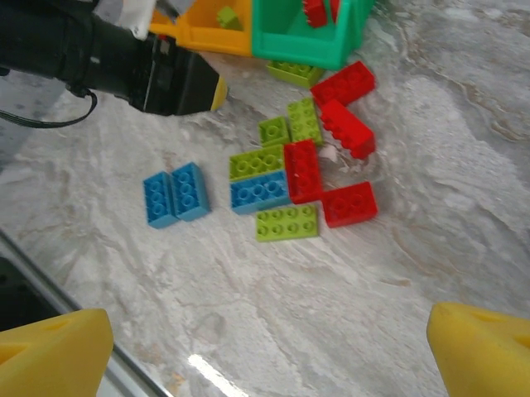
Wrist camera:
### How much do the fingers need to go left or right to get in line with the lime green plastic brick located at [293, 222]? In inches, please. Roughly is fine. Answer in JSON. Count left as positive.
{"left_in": -1}

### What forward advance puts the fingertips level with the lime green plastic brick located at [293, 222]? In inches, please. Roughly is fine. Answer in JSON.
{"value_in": 8}

